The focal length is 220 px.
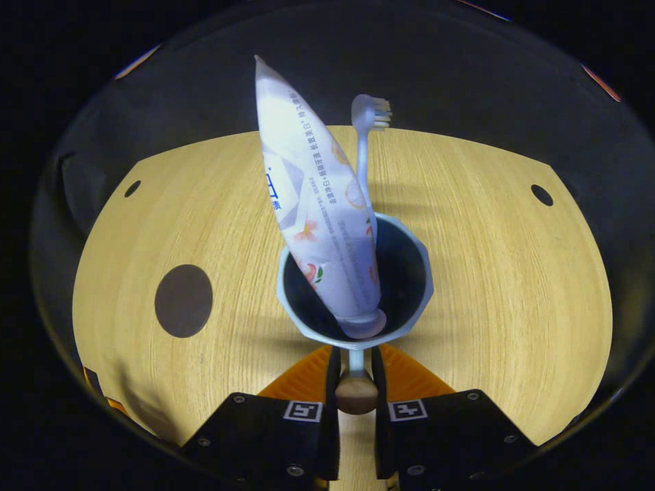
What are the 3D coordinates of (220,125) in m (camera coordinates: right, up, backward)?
(-0.224, 0.273, -0.341)

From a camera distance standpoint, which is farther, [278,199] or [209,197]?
[209,197]

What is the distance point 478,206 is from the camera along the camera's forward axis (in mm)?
234

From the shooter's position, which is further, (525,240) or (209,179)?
(209,179)

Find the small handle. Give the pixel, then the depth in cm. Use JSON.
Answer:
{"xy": [356, 394], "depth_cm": 7.7}

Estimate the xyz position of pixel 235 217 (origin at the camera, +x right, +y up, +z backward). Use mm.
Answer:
(-118, 41, -258)

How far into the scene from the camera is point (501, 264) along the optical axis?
0.622 feet

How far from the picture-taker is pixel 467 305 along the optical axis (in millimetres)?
173

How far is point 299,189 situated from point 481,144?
0.44m

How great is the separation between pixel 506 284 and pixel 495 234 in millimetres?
74

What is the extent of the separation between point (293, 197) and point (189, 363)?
232 millimetres

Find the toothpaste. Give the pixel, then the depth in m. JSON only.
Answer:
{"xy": [316, 204], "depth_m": 0.076}

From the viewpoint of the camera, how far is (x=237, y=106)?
0.974ft

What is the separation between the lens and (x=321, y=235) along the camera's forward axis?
8.1cm

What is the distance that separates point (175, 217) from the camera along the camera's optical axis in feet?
0.90

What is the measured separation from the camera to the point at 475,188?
0.25 m

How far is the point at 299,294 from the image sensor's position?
110 mm

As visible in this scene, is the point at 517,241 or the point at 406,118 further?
the point at 406,118

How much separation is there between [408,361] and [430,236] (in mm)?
163

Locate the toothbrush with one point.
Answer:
[365, 147]
